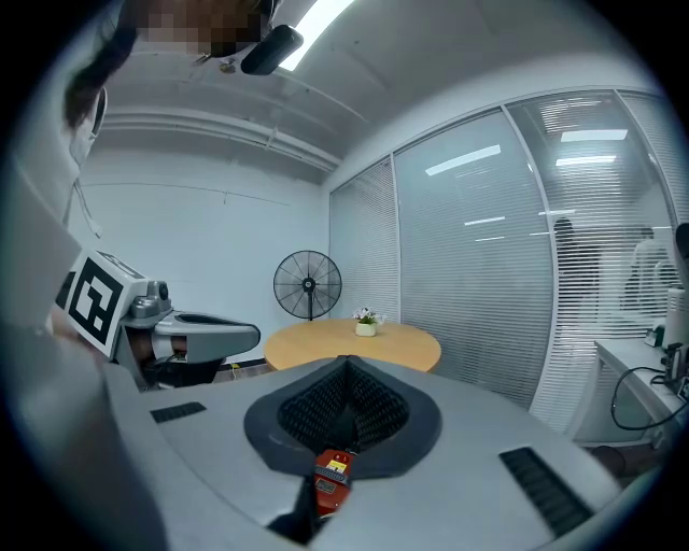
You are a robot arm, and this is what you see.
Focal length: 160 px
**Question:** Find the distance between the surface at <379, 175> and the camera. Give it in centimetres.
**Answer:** 151.4 cm

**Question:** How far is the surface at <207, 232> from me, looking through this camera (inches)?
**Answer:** 57.2 in

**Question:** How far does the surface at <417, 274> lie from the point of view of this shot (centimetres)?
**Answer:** 122.7 cm

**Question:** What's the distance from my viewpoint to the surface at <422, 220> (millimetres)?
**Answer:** 1188 mm

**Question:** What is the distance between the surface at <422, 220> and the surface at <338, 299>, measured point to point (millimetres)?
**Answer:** 1297 mm

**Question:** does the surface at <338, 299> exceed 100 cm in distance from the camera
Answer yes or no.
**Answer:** yes

